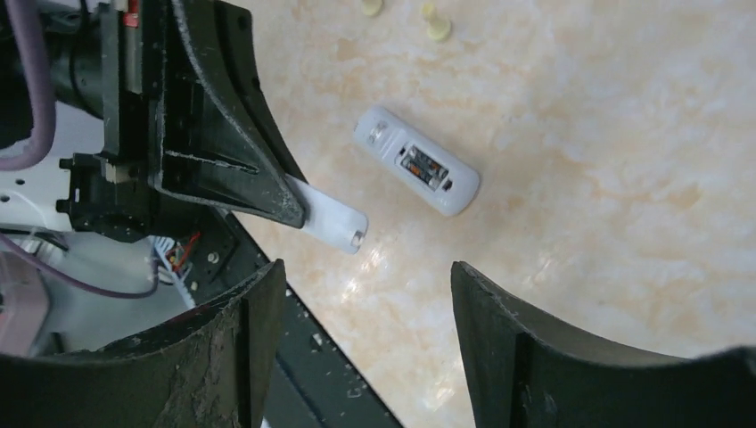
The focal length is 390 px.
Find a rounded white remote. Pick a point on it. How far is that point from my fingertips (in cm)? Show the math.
Where the fingertips would meet: at (367, 270), depth ≈ 14.9 cm
Rounded white remote: at (426, 167), depth ≈ 34.0 cm
Ahead = object depth - fingertip depth = 34.0 - 14.9 = 19.1 cm
Right of the fingertips ≈ 4.6 cm
Down from the fingertips ≈ -6.4 cm
Distance = √(ahead² + right² + down²) = √(19.1² + 4.6² + (-6.4)²) = 20.7 cm
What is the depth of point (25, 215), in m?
0.365
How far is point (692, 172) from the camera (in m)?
0.261
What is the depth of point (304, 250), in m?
0.419
